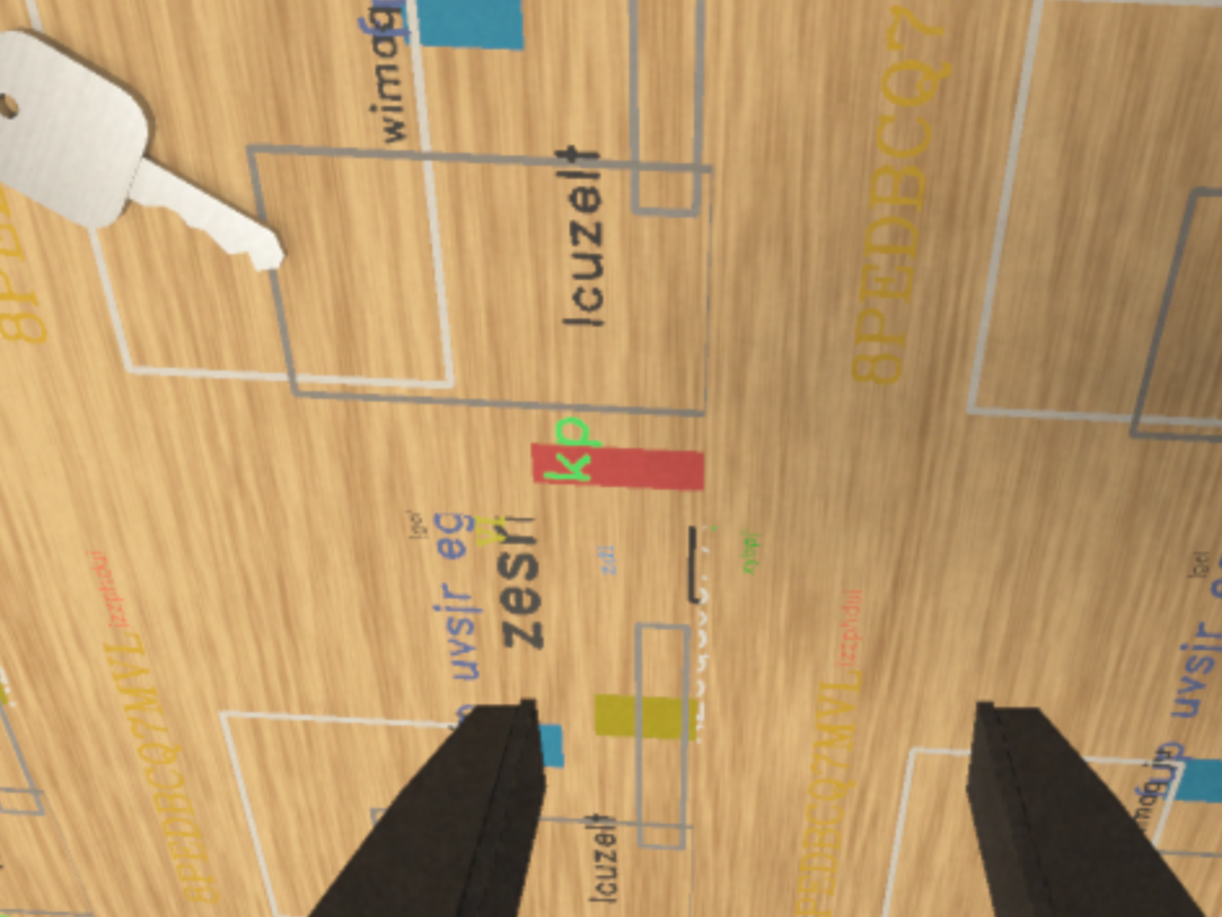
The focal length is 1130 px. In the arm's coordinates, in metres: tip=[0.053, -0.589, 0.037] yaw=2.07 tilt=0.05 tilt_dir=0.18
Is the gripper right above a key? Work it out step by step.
Key: at (89, 146)
Where the gripper would land: (761, 457)
Error right in the picture ≈ -0.112 m
Error up in the picture ≈ 0.061 m
Picture right, in the arm's axes = (cos(yaw), sin(yaw)) = (cos(2.07), sin(2.07)) = (-0.479, 0.878)
Picture up, in the arm's axes = (-sin(yaw), cos(yaw)) = (-0.878, -0.479)
Move = error right × picture right + error up × picture up = -0.112 × (-0.479, 0.878) + 0.061 × (-0.878, -0.479) = (0.000, -0.128) m
Target = tip + move = (0.053, -0.589) + (0.000, -0.128) = (0.053, -0.717) m
Length of the move = √(0.000² + (-0.128)²) = 0.128 m
Lined up (within 0.02 m)? 0.128 ≥ 0.02, so no
